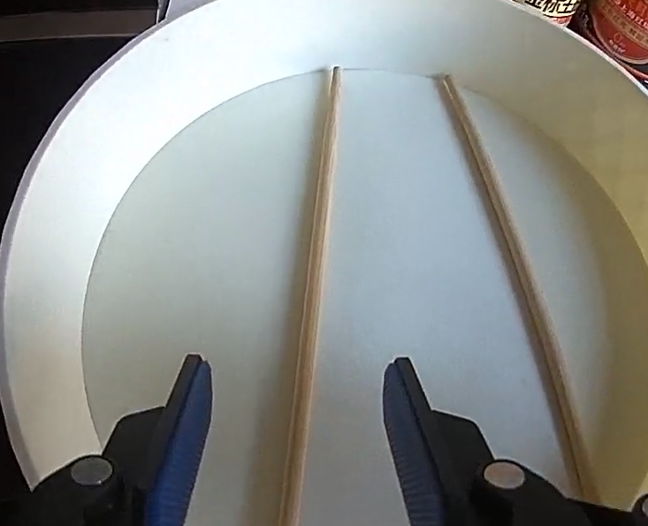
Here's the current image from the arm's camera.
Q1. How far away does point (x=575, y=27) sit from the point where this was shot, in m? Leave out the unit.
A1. 0.323

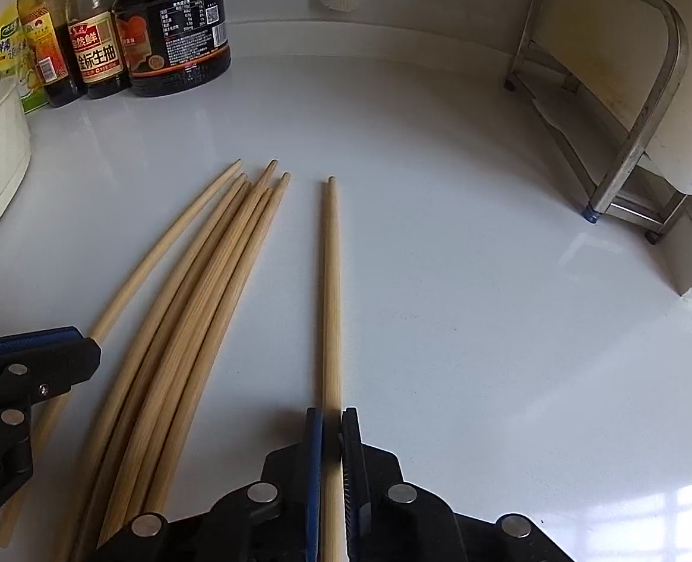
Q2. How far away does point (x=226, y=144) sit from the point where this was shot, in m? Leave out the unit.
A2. 0.216

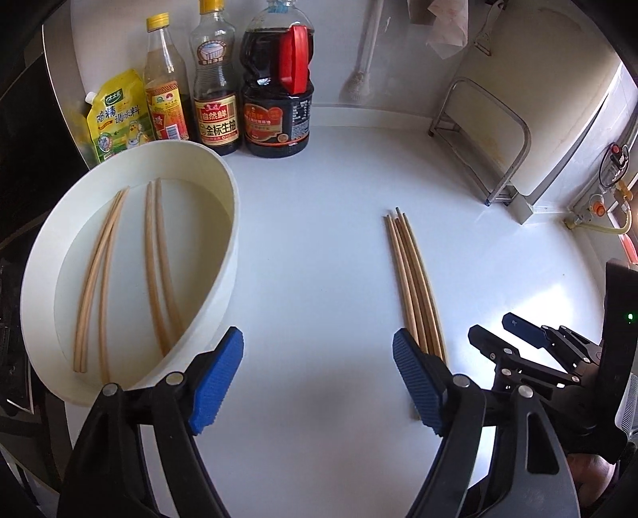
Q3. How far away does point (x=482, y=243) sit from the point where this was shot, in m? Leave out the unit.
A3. 0.296

